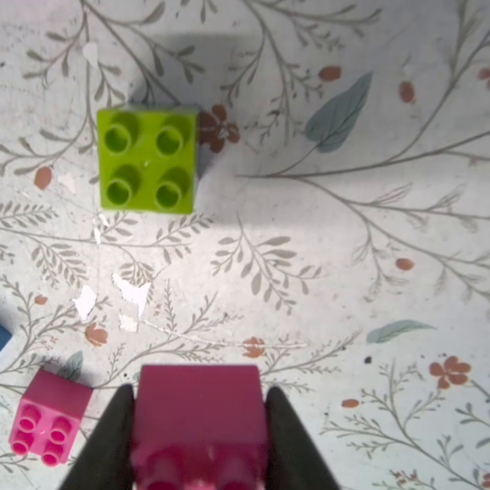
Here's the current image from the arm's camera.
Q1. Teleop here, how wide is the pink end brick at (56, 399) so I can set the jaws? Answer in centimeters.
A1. approx. 3.2 cm

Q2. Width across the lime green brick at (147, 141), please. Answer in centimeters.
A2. approx. 3.1 cm

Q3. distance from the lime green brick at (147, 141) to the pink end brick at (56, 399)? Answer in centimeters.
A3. approx. 14.4 cm

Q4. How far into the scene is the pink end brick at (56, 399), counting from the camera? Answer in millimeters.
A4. approx. 181 mm

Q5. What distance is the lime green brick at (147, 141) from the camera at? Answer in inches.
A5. approx. 4.4 in

